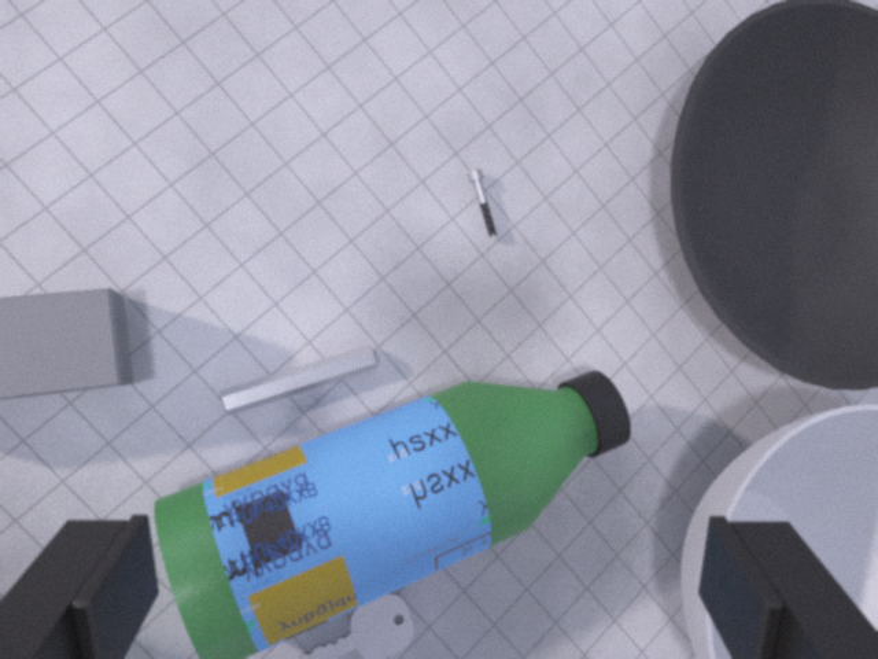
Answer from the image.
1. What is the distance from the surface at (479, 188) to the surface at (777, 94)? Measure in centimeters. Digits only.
15
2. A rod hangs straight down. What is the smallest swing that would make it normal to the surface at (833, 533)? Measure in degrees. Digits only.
52
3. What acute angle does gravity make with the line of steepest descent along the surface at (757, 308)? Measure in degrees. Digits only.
58
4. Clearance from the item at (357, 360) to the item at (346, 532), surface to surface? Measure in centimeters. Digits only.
2
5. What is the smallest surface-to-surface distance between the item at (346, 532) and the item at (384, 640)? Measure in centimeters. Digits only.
2
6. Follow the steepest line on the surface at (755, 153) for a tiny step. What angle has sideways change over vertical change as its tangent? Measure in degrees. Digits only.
90
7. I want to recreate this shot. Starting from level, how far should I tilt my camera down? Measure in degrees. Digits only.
74
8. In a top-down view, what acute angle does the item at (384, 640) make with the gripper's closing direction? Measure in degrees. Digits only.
19
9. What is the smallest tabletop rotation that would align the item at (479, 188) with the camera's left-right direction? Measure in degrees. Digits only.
73
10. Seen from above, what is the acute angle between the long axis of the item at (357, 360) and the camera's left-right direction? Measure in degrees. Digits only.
17
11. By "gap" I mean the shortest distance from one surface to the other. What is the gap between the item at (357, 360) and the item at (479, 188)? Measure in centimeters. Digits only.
7
